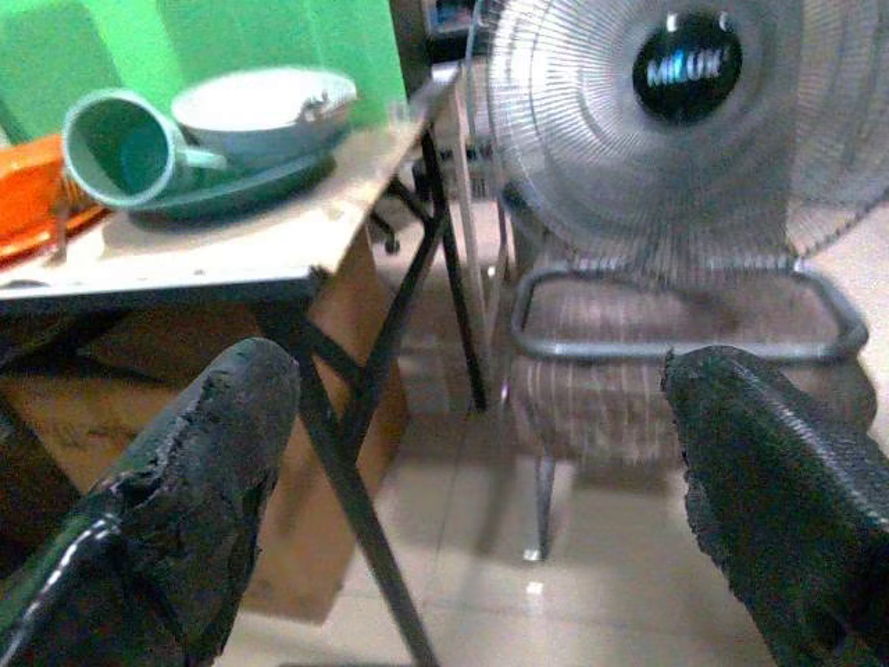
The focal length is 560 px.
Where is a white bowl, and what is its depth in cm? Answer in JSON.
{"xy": [297, 124], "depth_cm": 44.4}
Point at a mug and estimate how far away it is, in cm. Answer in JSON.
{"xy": [131, 156], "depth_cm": 46.5}
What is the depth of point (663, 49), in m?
0.519
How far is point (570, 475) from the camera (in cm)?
97.8
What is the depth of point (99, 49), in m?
0.631
